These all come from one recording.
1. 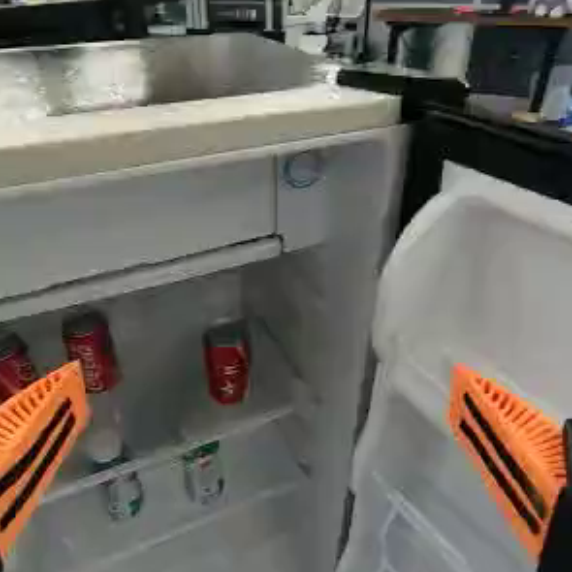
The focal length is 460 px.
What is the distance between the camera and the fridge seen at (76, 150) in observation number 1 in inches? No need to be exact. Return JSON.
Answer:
{"value_in": 10}
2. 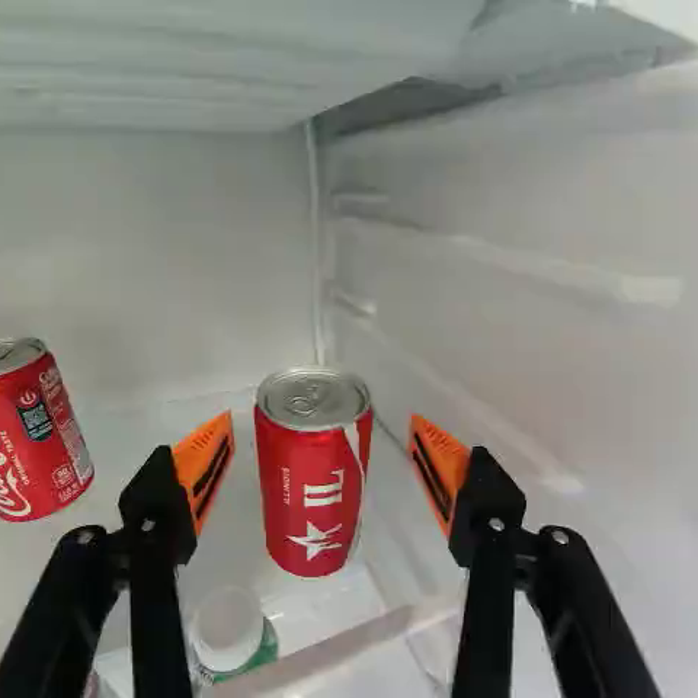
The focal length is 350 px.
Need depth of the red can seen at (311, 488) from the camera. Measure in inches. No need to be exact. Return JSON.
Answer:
{"value_in": 6}
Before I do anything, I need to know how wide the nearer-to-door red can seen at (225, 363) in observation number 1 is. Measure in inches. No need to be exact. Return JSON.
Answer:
{"value_in": 2}
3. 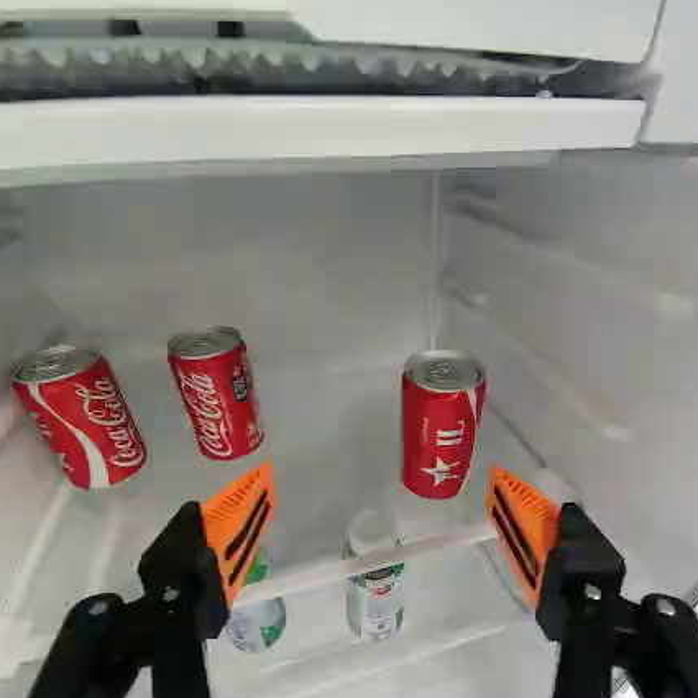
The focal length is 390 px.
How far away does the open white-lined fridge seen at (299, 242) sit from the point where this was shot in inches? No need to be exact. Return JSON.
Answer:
{"value_in": 16}
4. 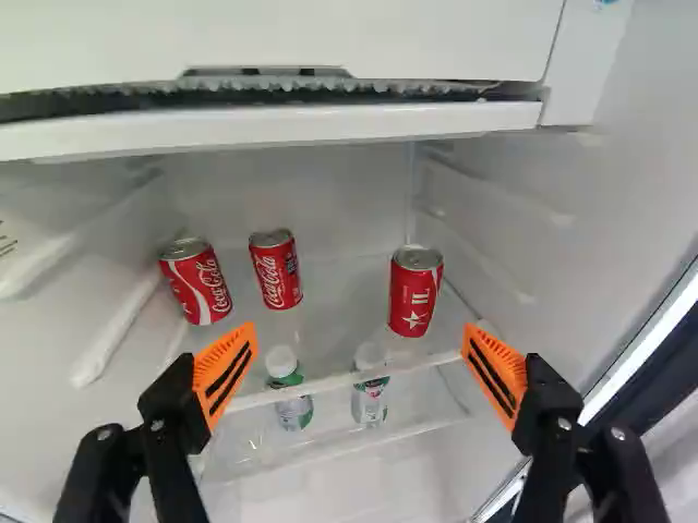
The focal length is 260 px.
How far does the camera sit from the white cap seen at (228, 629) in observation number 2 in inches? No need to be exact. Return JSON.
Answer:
{"value_in": 8}
